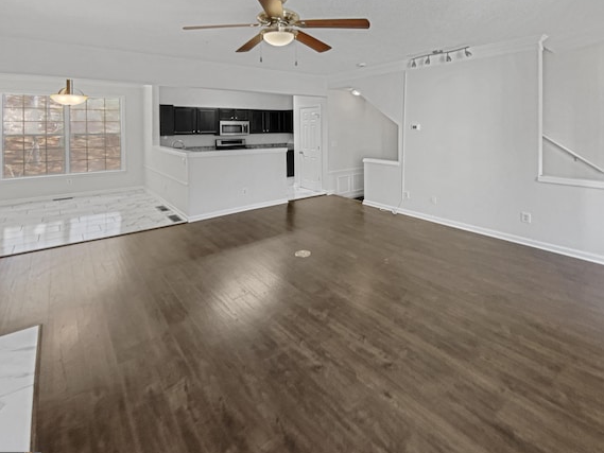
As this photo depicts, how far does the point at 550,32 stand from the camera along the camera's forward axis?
4227 millimetres

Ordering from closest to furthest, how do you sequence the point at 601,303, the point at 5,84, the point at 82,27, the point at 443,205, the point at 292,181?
the point at 601,303, the point at 82,27, the point at 443,205, the point at 5,84, the point at 292,181

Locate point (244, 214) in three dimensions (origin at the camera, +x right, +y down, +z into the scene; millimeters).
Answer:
(-1069, -220, 6452)

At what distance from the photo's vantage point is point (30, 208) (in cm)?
699

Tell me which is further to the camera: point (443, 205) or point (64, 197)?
point (64, 197)

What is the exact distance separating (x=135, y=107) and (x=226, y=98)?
2.28 m

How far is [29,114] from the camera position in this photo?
7416mm

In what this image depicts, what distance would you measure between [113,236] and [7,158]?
4235 millimetres

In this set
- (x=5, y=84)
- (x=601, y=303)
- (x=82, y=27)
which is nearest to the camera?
(x=601, y=303)

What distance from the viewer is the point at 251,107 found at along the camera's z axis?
963cm

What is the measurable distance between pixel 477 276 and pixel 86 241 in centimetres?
516

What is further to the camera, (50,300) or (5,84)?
(5,84)

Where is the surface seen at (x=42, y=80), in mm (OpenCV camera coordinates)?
(-5267, -2982, 7026)

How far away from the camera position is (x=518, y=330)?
2728 millimetres

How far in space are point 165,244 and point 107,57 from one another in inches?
114

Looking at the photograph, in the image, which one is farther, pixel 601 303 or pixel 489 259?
pixel 489 259

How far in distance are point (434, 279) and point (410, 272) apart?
0.29m

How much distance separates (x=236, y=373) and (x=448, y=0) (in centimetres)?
378

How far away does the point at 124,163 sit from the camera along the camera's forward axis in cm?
869

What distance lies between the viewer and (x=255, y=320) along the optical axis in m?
2.92

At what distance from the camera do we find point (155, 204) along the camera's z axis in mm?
7384

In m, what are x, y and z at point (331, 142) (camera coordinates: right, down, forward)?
(0.68, -1.91, 7.83)

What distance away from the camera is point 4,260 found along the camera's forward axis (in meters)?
4.26
